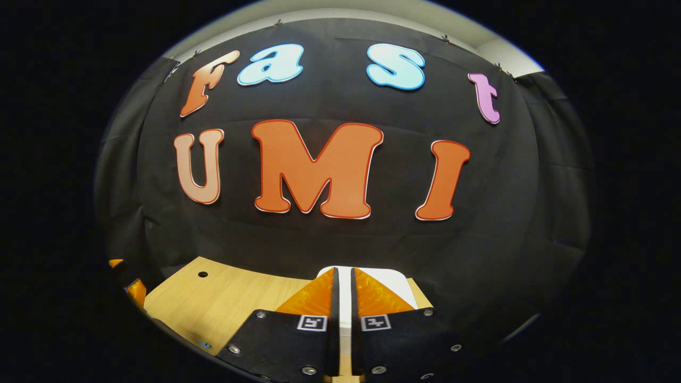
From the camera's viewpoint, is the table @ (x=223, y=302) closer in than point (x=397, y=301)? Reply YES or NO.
NO
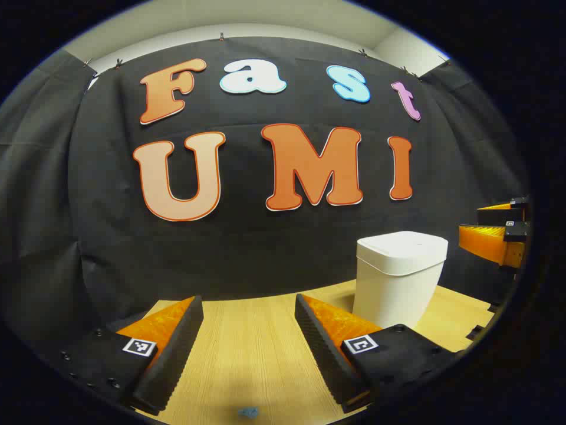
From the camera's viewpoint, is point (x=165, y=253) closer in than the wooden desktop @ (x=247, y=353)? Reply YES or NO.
NO
